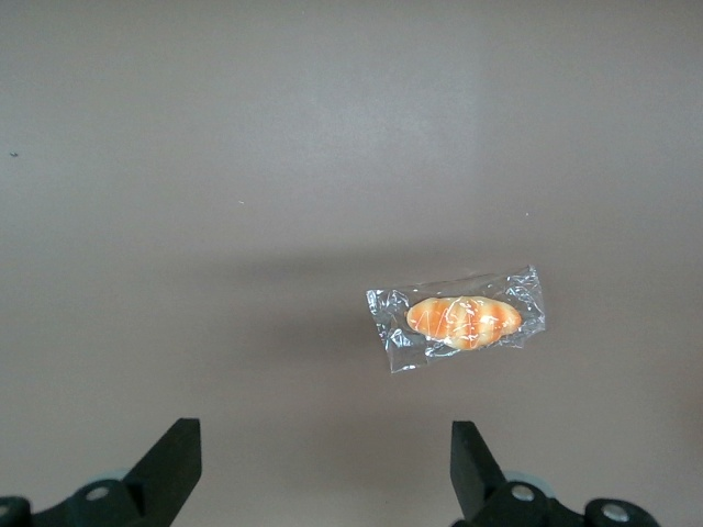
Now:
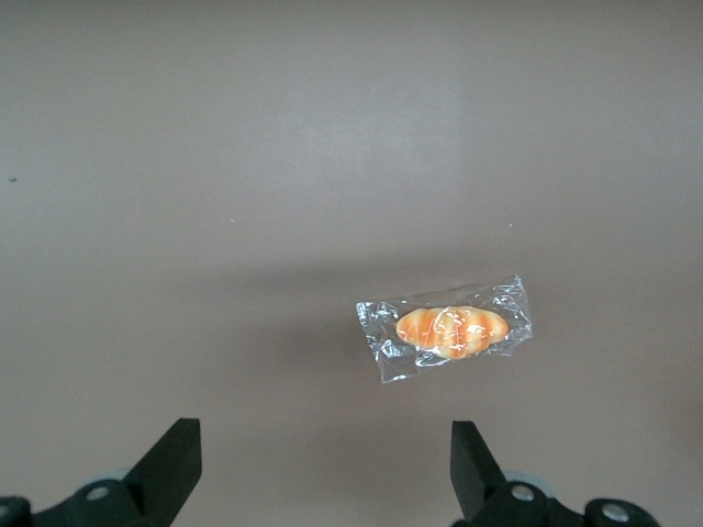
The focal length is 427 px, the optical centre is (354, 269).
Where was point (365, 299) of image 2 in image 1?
[375, 286]
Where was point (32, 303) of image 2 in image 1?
[32, 284]
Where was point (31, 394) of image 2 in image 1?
[30, 377]
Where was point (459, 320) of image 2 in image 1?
[472, 310]
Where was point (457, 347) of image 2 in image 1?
[469, 338]
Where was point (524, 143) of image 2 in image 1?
[544, 129]
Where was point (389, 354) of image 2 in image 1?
[399, 343]
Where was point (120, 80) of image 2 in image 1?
[127, 53]
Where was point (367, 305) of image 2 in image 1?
[377, 293]
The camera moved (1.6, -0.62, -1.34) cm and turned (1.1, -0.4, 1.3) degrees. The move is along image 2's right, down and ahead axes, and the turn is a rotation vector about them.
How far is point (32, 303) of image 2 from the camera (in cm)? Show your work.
Same point in image 1: (32, 284)
Lens distortion: small
With the camera's turn undone = (32, 284) rotated by (-1.1, 0.4, -1.3) degrees = (37, 299)
Disparity in x = 37 − 32 = 5 px, too small to triangulate
Depth ≈ 51.2 cm
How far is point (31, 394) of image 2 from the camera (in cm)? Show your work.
Same point in image 1: (30, 377)
Lens distortion: small
With the camera's turn undone = (30, 377) rotated by (-1.1, 0.4, -1.3) degrees = (36, 392)
Disparity in x = 36 − 31 = 5 px, too small to triangulate
Depth ≈ 53.1 cm
